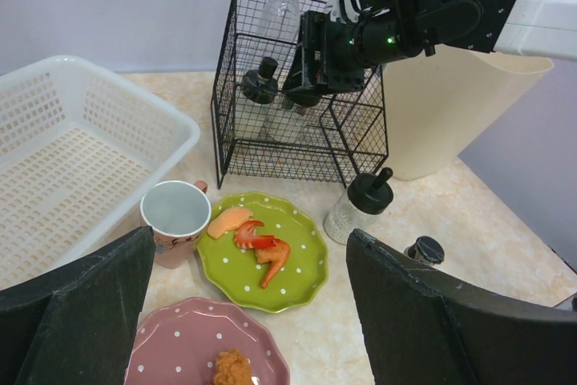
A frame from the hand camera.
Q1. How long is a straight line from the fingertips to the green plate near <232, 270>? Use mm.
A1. The gap between the jaw tips and the green plate near <232, 270> is about 338 millimetres.

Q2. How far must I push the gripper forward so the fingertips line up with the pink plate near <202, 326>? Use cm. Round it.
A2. The forward distance from the fingertips along the gripper's axis to the pink plate near <202, 326> is 6 centimetres.

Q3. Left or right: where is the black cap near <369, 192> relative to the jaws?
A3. To bring the tool in line with the black cap near <369, 192>, nudge it right.

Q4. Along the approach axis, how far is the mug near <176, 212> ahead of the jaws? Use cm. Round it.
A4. Projected onto the approach axis, the distance from the fingertips to the mug near <176, 212> comes to 19 centimetres.

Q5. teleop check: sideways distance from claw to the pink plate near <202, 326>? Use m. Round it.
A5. The off-center distance of the pink plate near <202, 326> from the gripper centerline is 0.05 metres left.

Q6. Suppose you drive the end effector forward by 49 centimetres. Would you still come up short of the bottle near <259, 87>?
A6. No

